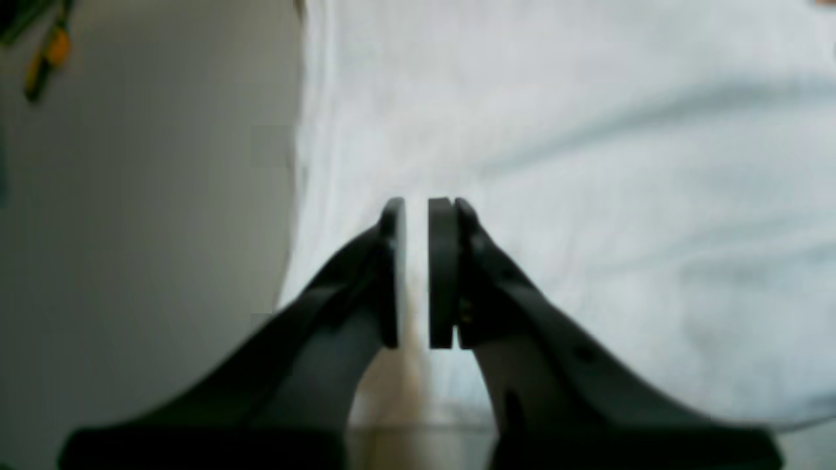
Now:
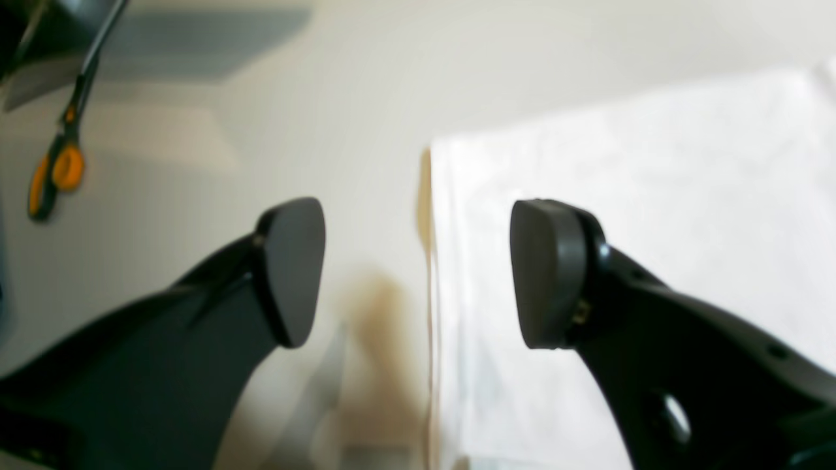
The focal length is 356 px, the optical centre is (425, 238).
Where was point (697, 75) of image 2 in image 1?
out of view
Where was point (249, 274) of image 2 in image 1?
on the gripper
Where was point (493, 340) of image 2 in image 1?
[458, 53]
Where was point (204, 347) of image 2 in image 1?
on the gripper
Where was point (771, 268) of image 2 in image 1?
out of view
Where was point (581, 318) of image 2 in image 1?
on the gripper
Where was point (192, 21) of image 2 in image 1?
out of view
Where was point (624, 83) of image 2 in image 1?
out of view
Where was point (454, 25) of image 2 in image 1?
out of view
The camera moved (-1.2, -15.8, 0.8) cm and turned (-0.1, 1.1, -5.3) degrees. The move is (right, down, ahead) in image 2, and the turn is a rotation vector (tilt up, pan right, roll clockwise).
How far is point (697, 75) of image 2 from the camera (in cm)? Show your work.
In image 1: out of view, so can't triangulate
Depth by eye ≈ 20.2 cm
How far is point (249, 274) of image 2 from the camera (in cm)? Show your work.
In image 1: it moves with the camera, so can't triangulate
Depth by eye ≈ 7.8 cm
